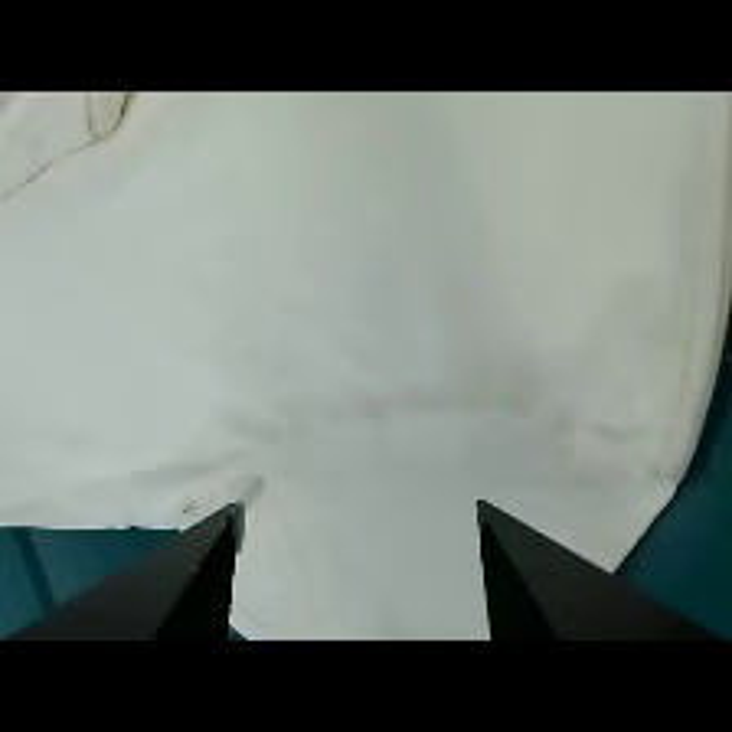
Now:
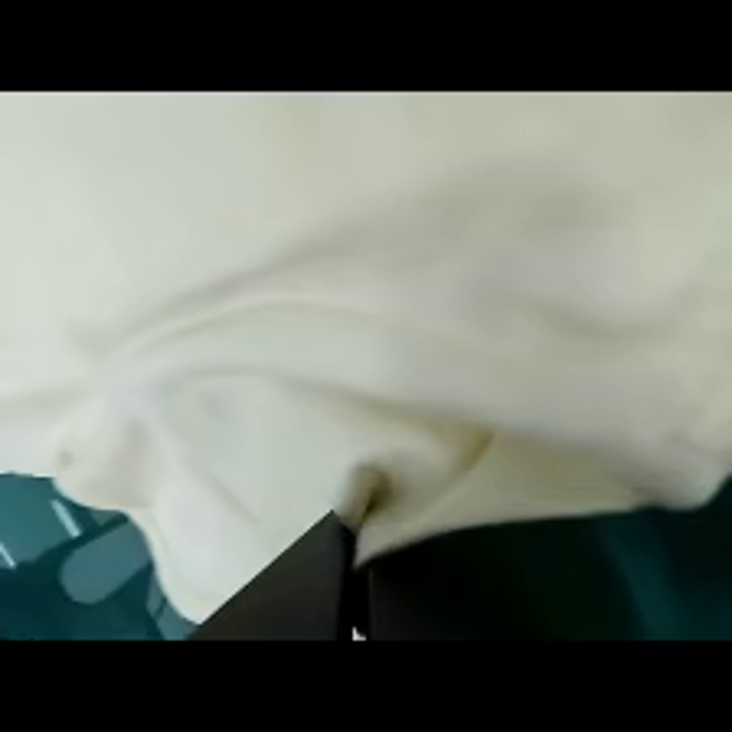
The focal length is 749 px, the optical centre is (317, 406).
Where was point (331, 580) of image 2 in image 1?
on the gripper
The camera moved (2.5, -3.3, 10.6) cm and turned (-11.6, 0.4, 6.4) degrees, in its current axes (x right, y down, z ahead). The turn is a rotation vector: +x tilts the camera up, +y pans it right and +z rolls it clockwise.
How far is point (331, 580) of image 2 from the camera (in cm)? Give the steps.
In image 1: it moves with the camera, so can't triangulate
Estimated depth ≈ 12.7 cm
